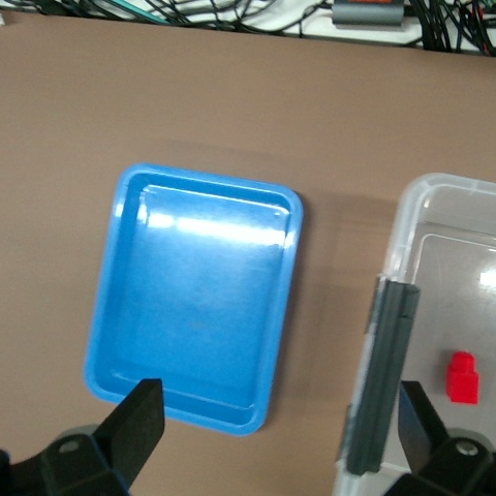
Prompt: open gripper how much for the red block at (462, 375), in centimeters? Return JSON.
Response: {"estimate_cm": 3.8}

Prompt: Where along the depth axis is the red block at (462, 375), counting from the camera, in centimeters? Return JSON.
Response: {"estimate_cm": 46.4}

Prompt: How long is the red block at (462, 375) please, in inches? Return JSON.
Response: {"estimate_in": 2.3}

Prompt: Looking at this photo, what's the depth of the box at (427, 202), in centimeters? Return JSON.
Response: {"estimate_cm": 37.0}

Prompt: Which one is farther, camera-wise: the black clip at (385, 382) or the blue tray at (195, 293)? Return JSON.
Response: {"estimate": "blue tray"}

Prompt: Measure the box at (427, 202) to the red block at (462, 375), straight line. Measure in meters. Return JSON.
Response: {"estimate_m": 0.223}

